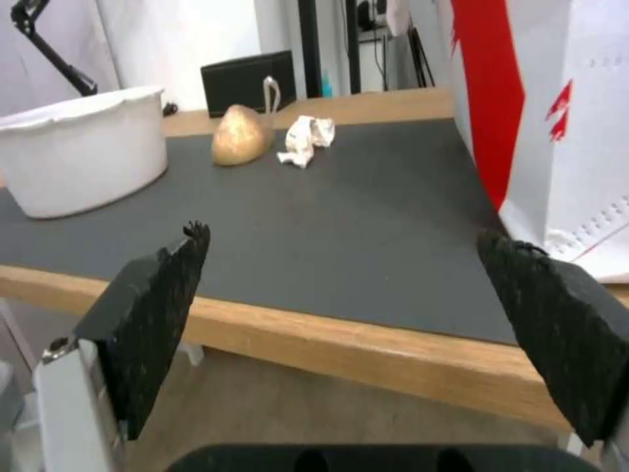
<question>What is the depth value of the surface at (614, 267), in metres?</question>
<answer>about 0.183 metres</answer>
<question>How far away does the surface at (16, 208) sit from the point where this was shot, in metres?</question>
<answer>about 0.481 metres</answer>
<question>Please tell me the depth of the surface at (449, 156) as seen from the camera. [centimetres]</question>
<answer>about 38.3 centimetres</answer>
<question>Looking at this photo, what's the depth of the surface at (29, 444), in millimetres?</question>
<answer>about 65 millimetres</answer>
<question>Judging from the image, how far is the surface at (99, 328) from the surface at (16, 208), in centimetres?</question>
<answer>about 57.5 centimetres</answer>
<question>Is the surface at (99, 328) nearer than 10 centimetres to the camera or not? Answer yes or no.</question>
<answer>yes</answer>
